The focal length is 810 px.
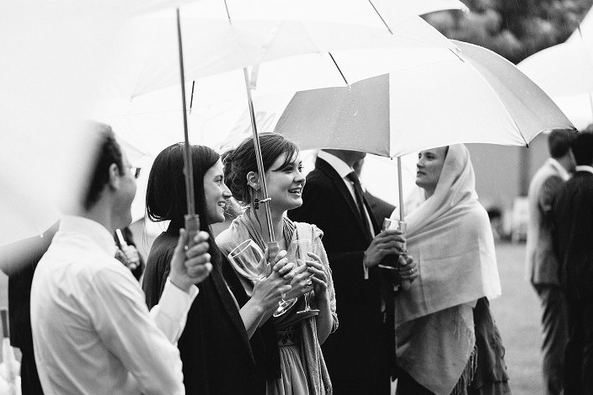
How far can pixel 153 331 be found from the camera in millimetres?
2055

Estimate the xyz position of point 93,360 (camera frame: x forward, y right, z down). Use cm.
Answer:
(203, -51, 41)

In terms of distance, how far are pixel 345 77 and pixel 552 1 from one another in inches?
354

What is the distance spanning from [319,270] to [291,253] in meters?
0.21

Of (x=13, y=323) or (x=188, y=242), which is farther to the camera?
(x=13, y=323)

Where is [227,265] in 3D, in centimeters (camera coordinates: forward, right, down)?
(326, -28, 28)

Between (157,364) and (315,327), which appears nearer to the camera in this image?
(157,364)

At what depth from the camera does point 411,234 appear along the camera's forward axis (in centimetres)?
502

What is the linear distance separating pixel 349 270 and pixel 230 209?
2.38ft

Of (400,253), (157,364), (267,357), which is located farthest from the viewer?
(400,253)

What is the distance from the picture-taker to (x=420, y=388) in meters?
4.80

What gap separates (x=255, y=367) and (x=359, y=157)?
1998 mm

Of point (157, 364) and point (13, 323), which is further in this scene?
point (13, 323)

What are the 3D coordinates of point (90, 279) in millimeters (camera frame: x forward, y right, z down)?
(1999, -509, 202)

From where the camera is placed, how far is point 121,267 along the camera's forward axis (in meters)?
2.07

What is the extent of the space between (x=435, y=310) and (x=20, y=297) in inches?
94.8

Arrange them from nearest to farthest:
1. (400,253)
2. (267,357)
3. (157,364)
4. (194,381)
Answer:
(157,364) < (194,381) < (267,357) < (400,253)

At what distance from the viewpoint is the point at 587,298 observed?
6.19 meters

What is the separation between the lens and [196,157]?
10.1ft

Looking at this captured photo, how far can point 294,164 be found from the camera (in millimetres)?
3674

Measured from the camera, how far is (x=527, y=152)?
25747 mm

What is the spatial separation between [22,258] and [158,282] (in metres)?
0.82

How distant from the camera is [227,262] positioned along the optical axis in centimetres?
327
